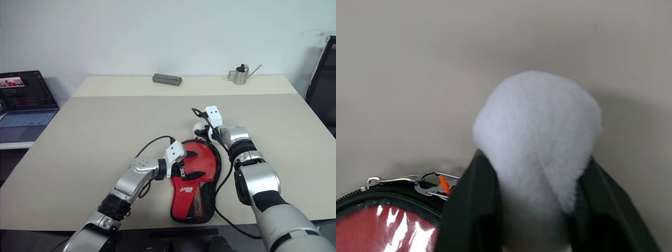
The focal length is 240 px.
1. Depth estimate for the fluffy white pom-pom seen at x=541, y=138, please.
68 mm
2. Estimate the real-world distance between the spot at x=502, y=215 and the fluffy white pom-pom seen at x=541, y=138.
24 mm
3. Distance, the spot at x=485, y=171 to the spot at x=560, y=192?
21 mm
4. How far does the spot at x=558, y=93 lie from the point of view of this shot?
72 mm
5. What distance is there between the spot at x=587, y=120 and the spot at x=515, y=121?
21 mm
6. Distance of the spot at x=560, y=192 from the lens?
65 mm
